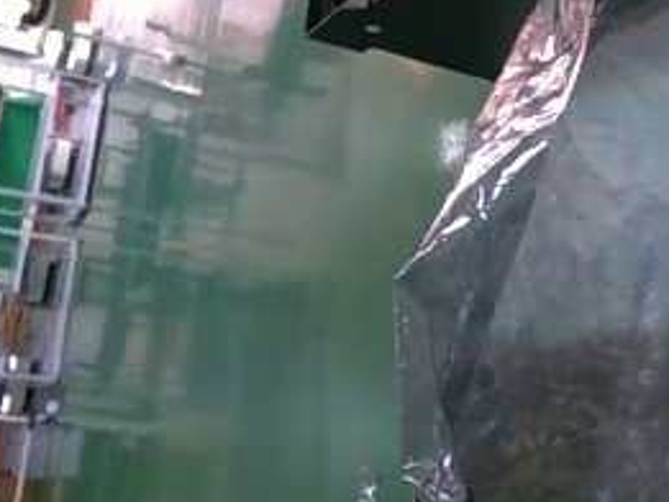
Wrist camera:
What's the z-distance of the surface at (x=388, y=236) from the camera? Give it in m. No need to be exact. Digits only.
2.87
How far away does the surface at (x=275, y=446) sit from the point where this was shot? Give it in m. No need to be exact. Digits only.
3.37
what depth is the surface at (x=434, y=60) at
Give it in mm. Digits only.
677
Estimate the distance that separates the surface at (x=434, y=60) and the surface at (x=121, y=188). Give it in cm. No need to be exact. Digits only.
579
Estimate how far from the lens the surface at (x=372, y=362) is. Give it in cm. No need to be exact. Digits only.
281
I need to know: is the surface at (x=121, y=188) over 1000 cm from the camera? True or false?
false
